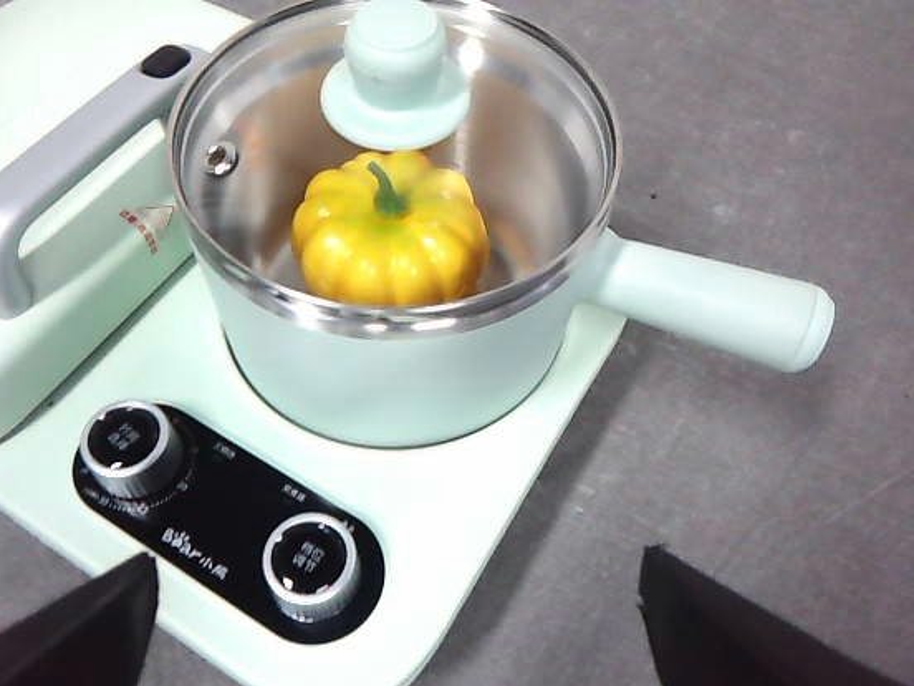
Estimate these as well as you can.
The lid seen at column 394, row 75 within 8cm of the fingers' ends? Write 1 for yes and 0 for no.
0
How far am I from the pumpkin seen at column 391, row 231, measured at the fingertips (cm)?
approx. 19.2cm
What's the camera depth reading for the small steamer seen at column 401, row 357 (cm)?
approx. 24.1cm
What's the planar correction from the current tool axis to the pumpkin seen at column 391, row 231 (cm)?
left: 0.3cm; up: 2.7cm
